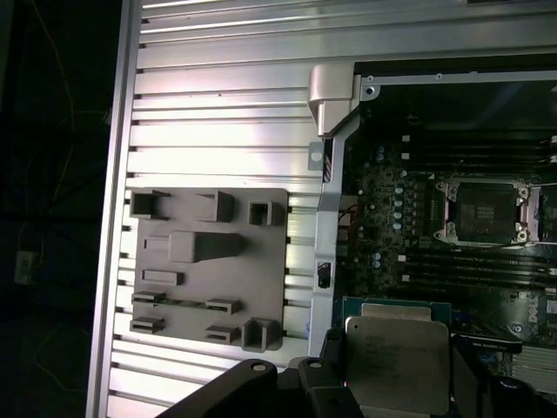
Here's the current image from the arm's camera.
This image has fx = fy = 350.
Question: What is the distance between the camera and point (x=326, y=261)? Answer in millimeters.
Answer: 257

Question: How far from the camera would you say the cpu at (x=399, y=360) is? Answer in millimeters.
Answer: 150

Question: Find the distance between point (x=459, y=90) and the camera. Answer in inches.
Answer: 10

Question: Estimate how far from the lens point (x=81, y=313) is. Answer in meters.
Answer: 1.49

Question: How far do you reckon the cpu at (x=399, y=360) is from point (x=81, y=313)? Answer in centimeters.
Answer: 166

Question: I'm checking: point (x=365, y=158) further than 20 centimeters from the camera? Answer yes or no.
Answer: Yes.

